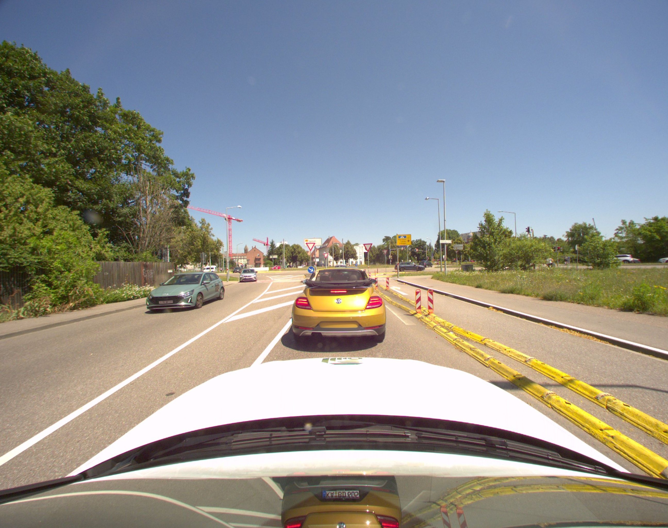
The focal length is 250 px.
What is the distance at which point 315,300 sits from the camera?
4560 mm

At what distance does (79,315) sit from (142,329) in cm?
449

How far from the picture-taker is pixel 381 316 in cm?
462

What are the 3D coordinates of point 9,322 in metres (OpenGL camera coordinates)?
(-10.39, -1.87, -7.89)

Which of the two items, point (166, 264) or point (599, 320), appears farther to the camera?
point (166, 264)

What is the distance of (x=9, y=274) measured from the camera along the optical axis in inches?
339

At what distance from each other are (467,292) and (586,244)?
21161mm

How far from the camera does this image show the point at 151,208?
1694 centimetres

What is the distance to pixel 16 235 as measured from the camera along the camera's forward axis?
1005 centimetres

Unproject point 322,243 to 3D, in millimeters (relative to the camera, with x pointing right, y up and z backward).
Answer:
(-1625, 1951, -25590)

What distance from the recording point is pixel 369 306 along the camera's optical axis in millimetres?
4576

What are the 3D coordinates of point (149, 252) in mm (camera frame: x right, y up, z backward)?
(-12987, 706, -17192)

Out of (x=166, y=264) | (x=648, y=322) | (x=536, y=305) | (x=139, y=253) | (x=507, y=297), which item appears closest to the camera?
(x=648, y=322)

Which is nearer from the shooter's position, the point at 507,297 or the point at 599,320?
the point at 599,320

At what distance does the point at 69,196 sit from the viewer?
15.1 meters

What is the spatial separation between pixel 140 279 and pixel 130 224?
5.73m

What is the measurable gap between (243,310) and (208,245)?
3267 cm

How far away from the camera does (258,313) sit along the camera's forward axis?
8.13 metres

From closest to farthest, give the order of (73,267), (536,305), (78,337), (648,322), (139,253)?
(648,322) → (78,337) → (536,305) → (73,267) → (139,253)

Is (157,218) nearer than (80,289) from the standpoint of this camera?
No

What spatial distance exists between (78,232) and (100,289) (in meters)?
3.80

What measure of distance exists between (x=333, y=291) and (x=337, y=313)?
0.46m

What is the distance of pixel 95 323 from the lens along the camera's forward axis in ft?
25.4
